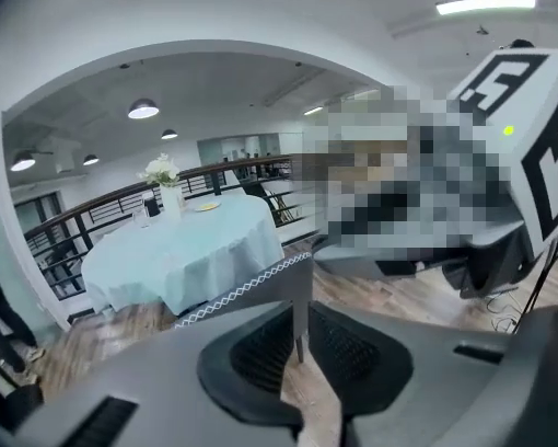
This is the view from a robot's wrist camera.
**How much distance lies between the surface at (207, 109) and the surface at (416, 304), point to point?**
6410 millimeters

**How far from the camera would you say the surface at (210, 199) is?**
1137 millimeters

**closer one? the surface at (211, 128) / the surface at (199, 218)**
The surface at (199, 218)

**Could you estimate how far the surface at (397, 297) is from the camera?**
960 millimeters

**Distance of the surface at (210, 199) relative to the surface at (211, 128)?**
4999 millimeters

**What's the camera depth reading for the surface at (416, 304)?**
857 millimeters

